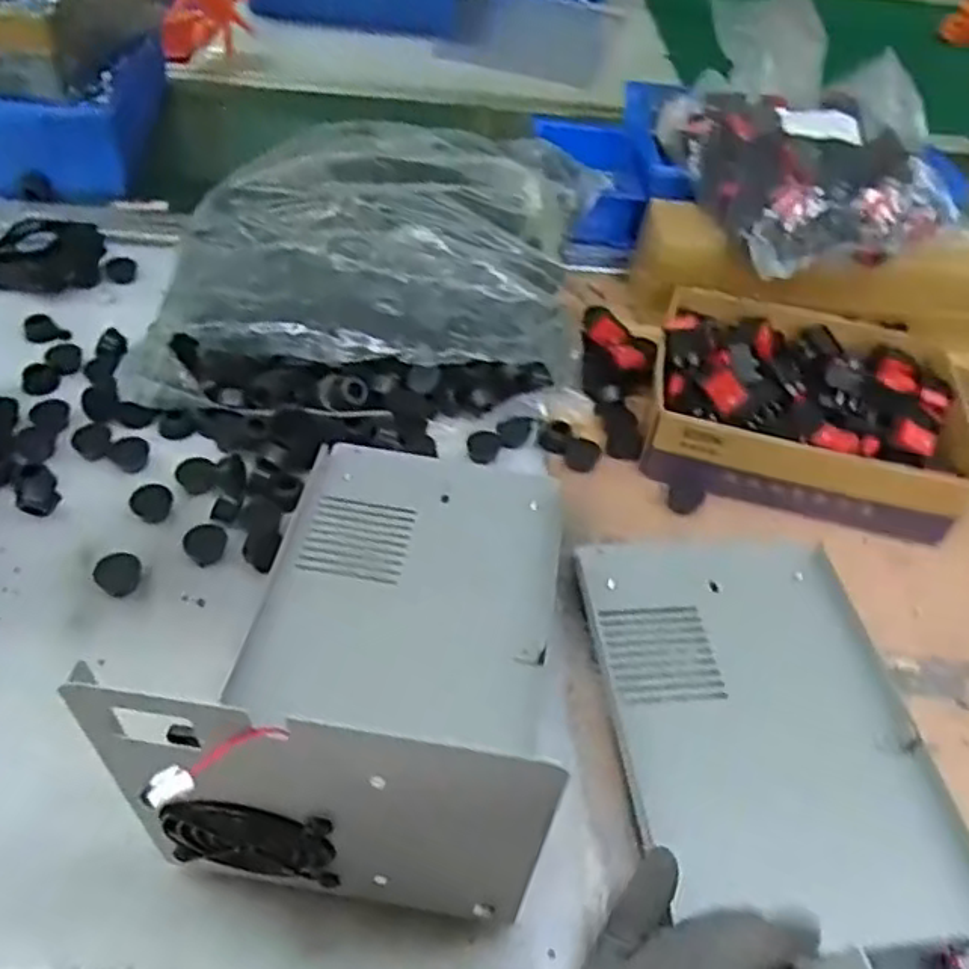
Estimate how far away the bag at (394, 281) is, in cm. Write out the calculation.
Edge pixels: (121, 367), (576, 342)
Actual span ~ 35.7 cm
Span in the image = sqrt((576 - 121)**2 + (367 - 342)**2) = 456 px
Focal length ~ 850 px
Depth = focal length * actual span / span in the image = 850 * 35.7 / 456 = 66.5 cm
